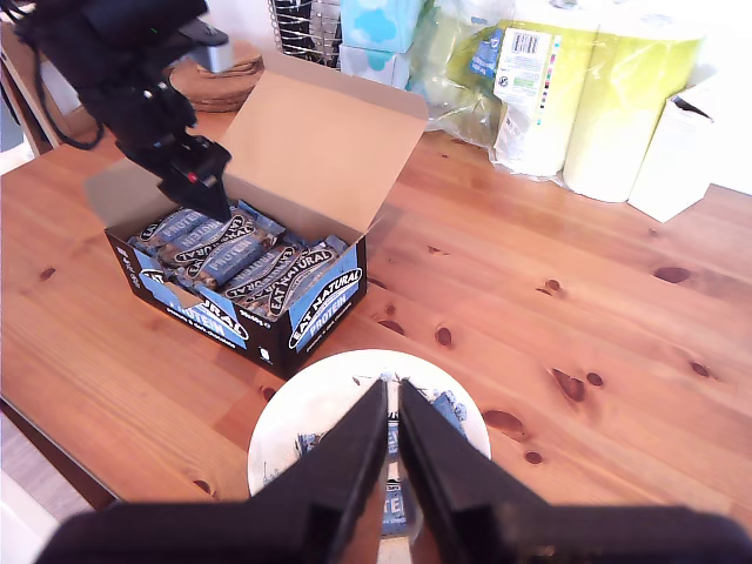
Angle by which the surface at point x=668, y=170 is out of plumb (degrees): 4
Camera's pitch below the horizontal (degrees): 44
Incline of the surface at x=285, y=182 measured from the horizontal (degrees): 28
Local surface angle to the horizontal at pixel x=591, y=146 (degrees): 86
